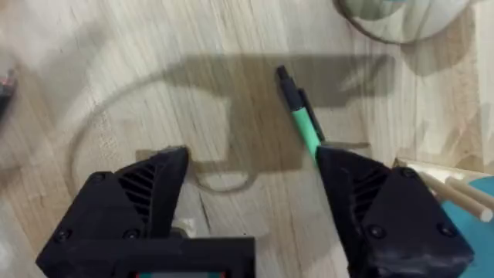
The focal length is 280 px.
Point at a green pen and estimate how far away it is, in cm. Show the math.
Pixel: (297, 101)
Opposite edges: (293, 115), (311, 107)
Size in the image = √((311 - 293)² + (115 - 107)²) = 20 px
Physical size ≈ 1.4 cm
Distance = focal length · physical size / size in the image = 280 · 1.4 / 20 = 19.6 cm
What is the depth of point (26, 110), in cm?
19.6
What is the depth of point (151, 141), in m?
0.207
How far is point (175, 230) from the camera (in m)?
0.221
